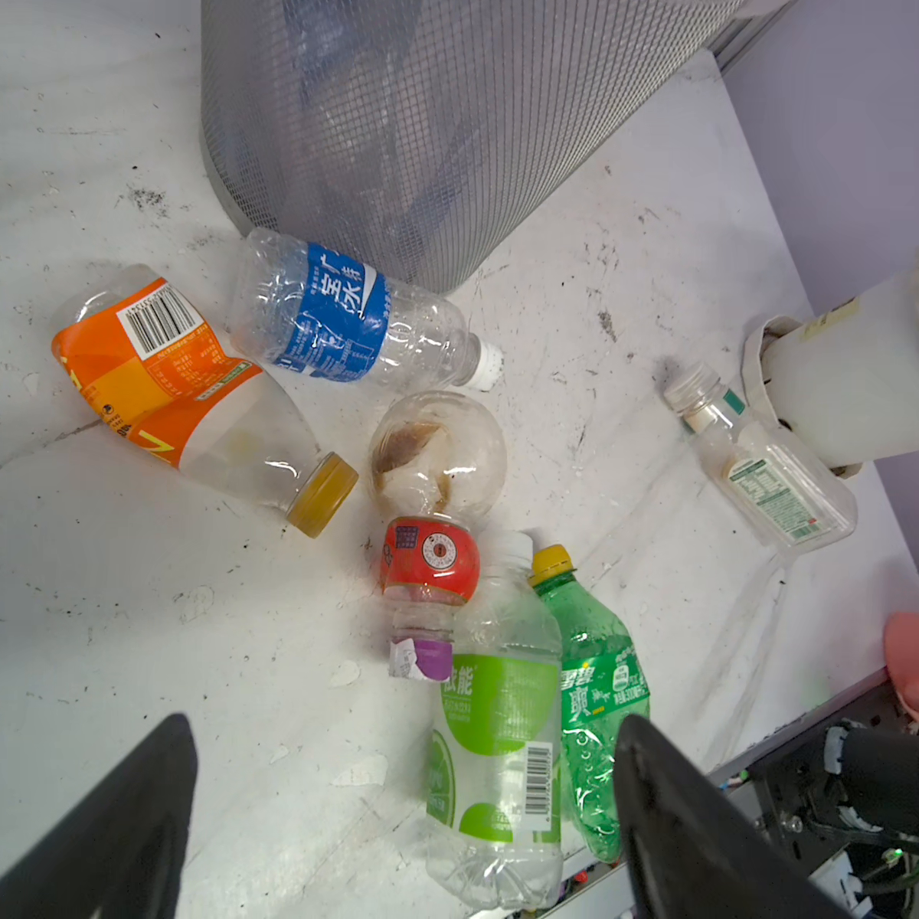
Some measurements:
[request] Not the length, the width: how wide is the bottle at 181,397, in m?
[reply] 0.067m wide.
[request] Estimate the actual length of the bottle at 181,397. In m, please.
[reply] Roughly 0.155m at its longest.
